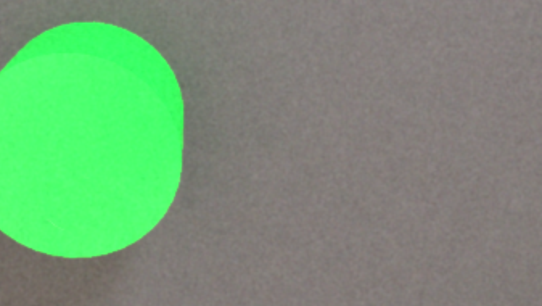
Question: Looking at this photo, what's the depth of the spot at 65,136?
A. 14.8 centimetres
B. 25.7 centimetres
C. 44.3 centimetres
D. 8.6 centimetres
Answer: A

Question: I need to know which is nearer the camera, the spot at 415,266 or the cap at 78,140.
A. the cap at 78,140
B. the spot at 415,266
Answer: A

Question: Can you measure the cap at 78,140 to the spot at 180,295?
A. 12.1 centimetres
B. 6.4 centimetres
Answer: B

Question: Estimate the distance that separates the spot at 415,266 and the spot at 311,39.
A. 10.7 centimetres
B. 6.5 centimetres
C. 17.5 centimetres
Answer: B

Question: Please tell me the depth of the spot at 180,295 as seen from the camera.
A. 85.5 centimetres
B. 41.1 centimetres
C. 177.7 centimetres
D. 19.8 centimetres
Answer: D

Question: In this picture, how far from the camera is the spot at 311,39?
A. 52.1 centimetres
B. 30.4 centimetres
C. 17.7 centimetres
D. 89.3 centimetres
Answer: C

